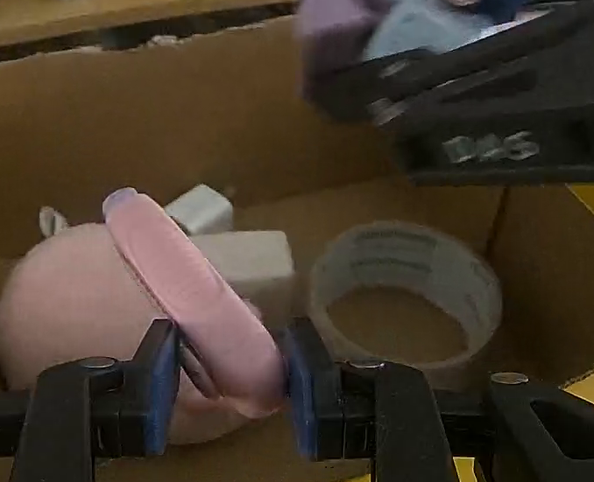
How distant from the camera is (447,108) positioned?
0.133 meters

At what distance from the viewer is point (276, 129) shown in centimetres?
33.2

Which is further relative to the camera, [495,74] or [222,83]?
[222,83]

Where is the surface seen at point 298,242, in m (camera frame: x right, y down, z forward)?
(0.001, 0.001, 0.349)

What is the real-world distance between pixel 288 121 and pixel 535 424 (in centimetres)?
26.6

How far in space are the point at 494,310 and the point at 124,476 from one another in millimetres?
166

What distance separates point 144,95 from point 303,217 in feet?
0.383

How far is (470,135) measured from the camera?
0.128 metres

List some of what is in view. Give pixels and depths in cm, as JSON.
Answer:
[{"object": "truck", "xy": [420, 10], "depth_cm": 19.1}, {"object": "open cardboard box", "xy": [149, 115], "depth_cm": 29.8}, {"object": "flat pink case", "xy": [188, 286], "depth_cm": 14.8}, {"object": "round pink plush", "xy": [61, 308], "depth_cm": 22.4}]

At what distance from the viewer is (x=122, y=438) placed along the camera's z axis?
0.093 meters

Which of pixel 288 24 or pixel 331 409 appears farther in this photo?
pixel 288 24

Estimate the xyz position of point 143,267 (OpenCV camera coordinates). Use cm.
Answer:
(-3.6, 0.7, 15.3)

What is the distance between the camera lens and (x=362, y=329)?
308mm

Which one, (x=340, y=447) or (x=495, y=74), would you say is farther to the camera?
(x=495, y=74)

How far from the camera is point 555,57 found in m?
0.120

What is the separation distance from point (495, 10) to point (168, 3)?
342mm

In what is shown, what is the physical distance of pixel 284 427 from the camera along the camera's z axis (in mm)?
269

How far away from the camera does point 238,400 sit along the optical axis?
0.140m
